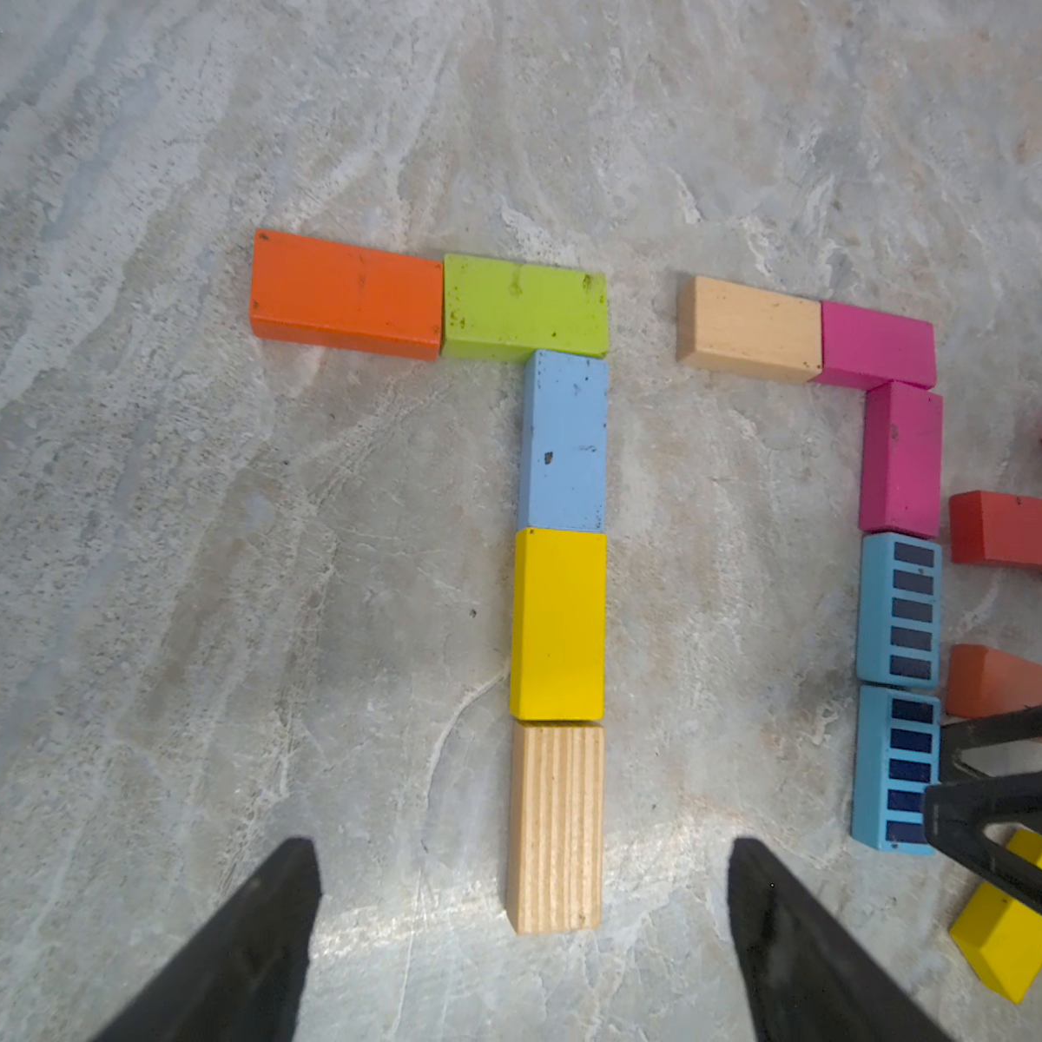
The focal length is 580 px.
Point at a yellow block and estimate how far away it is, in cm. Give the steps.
Position in the image: (559, 623)
Opposite edges: (513, 625), (605, 627)
Size in pixels = √((605 - 513)² + (627 - 625)²) = 92 px
Actual size ≈ 3.2 cm
Depth = focal length × actual size / size in pixels = 580 × 3.2 / 92 = 20.2 cm
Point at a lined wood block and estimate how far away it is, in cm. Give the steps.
Position in the image: (557, 825)
Opposite edges: (510, 827), (603, 830)
Size in pixels = √((603 - 510)² + (830 - 827)²) = 93 px
Actual size ≈ 3.1 cm
Depth = focal length × actual size / size in pixels = 580 × 3.1 / 93 = 19.3 cm
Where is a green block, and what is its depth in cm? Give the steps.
Position in the image: (526, 307)
Opposite edges: (445, 307), (608, 307)
Size in pixels = 608 - 445 = 163 px
Actual size ≈ 6.0 cm
Depth = focal length × actual size / size in pixels = 580 × 6.0 / 163 = 21.3 cm
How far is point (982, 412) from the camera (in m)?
0.281
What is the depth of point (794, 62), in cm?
27.5
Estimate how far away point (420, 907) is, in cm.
19.2
